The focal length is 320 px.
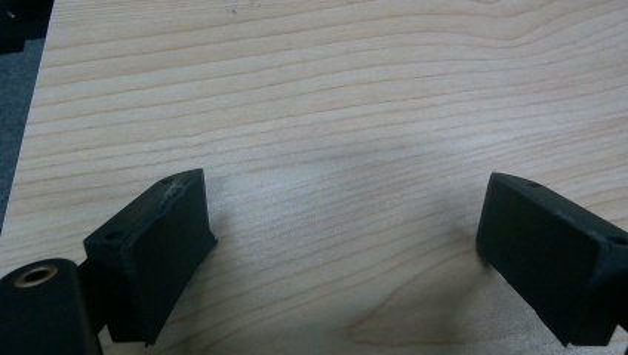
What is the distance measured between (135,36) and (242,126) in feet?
0.228

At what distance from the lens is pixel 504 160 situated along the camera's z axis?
0.114m

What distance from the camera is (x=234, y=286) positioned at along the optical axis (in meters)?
0.095

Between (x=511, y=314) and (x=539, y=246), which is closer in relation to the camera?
(x=539, y=246)

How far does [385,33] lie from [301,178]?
80 millimetres

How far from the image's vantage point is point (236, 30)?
14.1cm

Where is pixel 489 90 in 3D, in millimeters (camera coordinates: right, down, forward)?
(70, -35, 128)

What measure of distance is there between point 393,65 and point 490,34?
0.163ft

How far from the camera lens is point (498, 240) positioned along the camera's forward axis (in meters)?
0.082

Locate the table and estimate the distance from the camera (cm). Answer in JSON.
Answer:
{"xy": [333, 89], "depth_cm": 12.8}

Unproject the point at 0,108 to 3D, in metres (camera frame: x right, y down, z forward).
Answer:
(-0.900, -0.199, 0.919)

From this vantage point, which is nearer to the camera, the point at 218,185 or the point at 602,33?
the point at 218,185

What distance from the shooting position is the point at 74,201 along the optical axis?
10.7cm

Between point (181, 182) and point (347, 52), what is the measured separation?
0.093m

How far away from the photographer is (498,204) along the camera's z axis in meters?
0.081

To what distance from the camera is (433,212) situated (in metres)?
0.106

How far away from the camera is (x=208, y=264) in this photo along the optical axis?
9.8 cm

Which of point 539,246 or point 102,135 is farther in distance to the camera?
point 102,135
